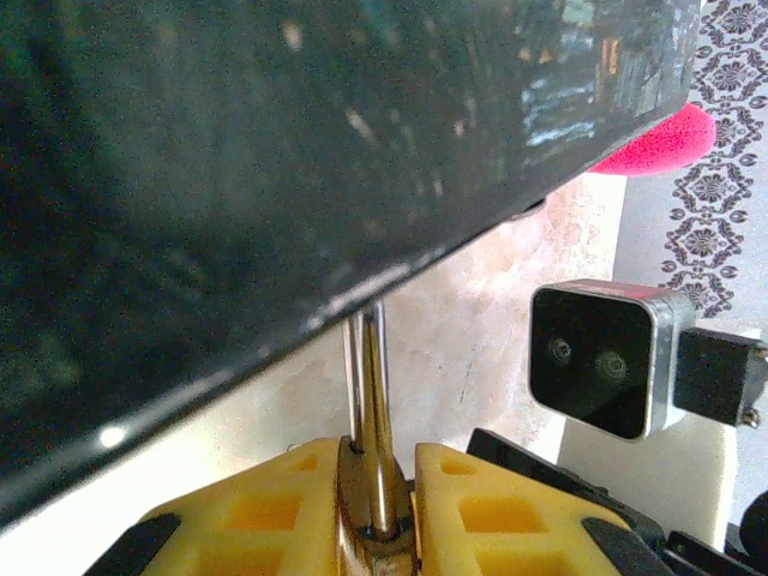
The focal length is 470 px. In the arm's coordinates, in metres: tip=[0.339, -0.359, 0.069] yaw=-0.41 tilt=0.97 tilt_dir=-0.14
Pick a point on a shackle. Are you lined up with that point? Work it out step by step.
Shackle: at (366, 384)
Where the gripper would land if lowered straight down: (380, 464)
Gap right in the image ≈ -0.002 m
Gap up in the image ≈ 0.018 m
Image right, in the arm's axes = (cos(yaw), sin(yaw)) = (cos(-0.41), sin(-0.41)) = (0.917, -0.399)
Image up, in the arm's axes = (-sin(yaw), cos(yaw)) = (0.399, 0.917)
Move = gap right · image right + gap up · image up = -0.002 · (0.917, -0.399) + 0.018 · (0.399, 0.917) = (0.005, 0.017) m
Goal = tip + move = (0.339, -0.359) + (0.005, 0.017) = (0.344, -0.342) m
Distance to move = √(0.005² + 0.017²) = 0.018 m
Lined up (within 0.02 m)? 0.018 < 0.02, so yes
